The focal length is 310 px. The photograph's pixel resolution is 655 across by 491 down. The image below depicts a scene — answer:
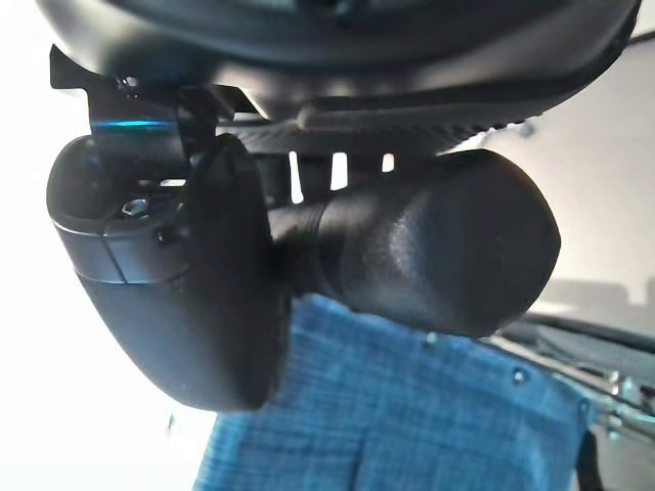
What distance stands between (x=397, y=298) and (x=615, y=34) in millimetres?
56

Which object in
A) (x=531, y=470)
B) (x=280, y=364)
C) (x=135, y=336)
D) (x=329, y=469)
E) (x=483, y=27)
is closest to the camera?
(x=483, y=27)

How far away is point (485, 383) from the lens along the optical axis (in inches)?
9.32

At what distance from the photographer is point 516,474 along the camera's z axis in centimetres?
24.4

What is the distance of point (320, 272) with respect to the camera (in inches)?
3.16

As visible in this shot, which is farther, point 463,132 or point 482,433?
point 482,433

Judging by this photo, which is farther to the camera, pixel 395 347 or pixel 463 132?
pixel 395 347

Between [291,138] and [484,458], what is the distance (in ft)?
0.877

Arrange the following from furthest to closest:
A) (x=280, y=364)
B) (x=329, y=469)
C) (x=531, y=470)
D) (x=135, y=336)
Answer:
(x=531, y=470)
(x=329, y=469)
(x=280, y=364)
(x=135, y=336)

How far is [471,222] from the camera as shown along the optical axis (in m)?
0.062

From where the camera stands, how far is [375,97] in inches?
2.15

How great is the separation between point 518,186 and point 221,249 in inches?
2.52

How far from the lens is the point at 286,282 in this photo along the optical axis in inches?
3.59

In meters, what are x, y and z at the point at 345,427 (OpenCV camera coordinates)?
(0.010, 0.101, 0.183)

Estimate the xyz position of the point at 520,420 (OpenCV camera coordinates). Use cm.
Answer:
(15.5, 13.4, 25.0)

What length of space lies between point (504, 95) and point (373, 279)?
1.61 inches

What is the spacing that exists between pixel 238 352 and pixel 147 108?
0.056 metres

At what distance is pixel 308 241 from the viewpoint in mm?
84

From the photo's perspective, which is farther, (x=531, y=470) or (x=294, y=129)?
(x=531, y=470)

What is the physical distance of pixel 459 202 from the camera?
61 mm

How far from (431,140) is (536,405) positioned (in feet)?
0.925

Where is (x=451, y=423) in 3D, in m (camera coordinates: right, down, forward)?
(0.088, 0.120, 0.220)

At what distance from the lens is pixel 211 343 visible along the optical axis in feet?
0.229
